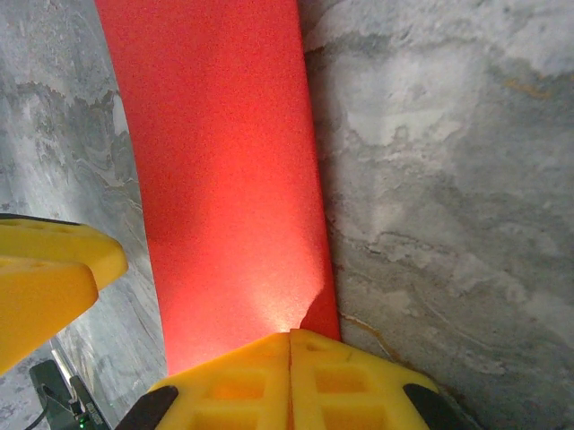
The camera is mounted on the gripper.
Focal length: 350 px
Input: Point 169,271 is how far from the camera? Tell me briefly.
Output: 13.7 centimetres.
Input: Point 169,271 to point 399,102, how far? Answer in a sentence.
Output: I'd say 11.0 centimetres.
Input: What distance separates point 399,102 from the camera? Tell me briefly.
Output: 6.0 centimetres from the camera.
